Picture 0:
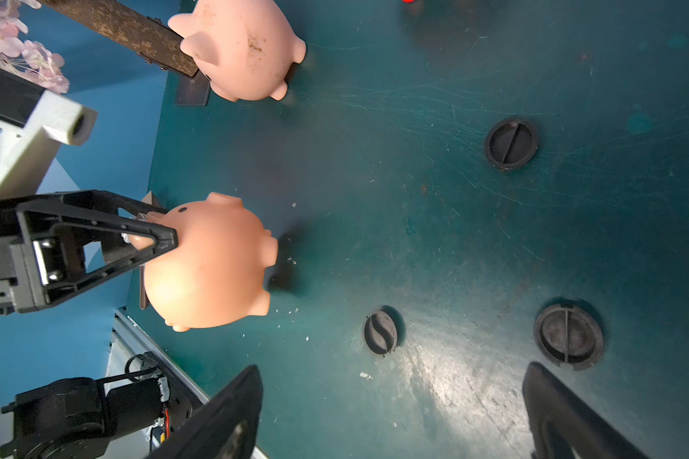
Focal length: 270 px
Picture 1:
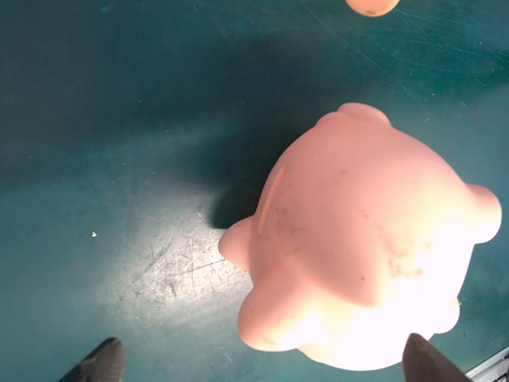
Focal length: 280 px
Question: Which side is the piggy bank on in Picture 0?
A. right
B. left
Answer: B. left

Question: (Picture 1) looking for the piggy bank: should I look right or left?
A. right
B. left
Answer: A. right

